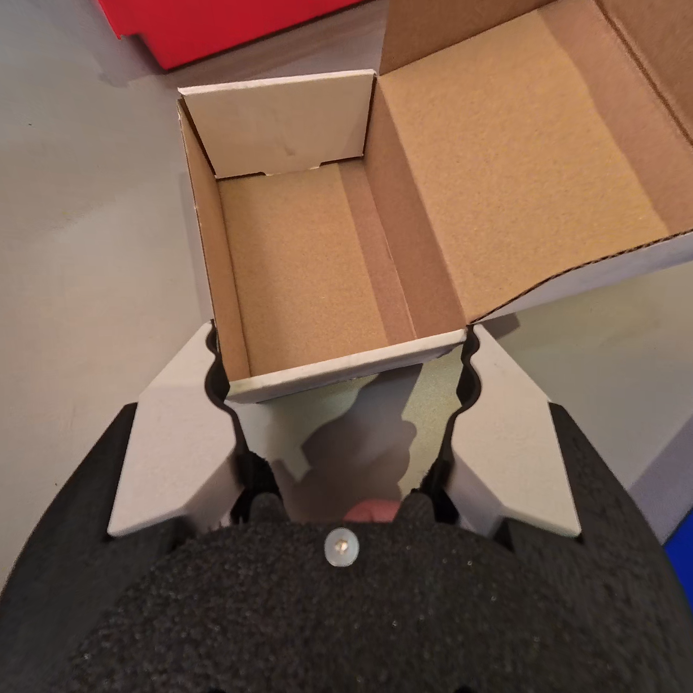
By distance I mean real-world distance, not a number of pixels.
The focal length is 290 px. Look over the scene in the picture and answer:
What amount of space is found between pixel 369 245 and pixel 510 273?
92 millimetres

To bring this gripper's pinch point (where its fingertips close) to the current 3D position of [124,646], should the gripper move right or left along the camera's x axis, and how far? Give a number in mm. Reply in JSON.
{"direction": "left", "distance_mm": 29}

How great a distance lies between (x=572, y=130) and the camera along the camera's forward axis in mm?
128

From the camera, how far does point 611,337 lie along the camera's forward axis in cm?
19.0

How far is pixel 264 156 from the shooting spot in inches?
7.21

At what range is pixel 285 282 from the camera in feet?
0.585

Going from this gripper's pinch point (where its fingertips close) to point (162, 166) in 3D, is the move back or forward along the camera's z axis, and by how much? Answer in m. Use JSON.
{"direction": "forward", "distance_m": 0.041}

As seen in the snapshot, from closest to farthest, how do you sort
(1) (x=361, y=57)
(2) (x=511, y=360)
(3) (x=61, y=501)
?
1. (3) (x=61, y=501)
2. (2) (x=511, y=360)
3. (1) (x=361, y=57)

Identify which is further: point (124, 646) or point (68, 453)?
point (68, 453)

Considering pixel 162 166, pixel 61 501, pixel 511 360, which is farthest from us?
pixel 162 166

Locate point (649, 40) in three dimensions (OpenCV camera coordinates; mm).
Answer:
(126, -127, 121)

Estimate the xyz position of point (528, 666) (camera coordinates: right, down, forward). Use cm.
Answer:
(2.4, 4.2, 3.8)

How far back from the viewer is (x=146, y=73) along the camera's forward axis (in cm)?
21.1

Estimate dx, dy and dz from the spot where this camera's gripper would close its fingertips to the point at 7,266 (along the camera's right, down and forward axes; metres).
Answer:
(-0.195, -0.031, 0.016)

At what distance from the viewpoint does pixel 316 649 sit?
3.9 cm

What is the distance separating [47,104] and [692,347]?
1.518 feet

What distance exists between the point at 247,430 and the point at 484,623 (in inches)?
5.42

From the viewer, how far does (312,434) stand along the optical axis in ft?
0.525

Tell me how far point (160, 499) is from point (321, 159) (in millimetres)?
209

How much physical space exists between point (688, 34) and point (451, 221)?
0.104m

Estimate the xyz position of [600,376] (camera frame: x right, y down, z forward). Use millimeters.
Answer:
(160, 19, 183)

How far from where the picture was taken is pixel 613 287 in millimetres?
200

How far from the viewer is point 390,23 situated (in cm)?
13.5

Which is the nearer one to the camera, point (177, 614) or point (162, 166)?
point (177, 614)

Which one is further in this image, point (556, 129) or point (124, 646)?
point (556, 129)

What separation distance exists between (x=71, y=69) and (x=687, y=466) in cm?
48.0

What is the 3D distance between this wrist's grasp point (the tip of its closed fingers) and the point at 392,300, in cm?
4.2
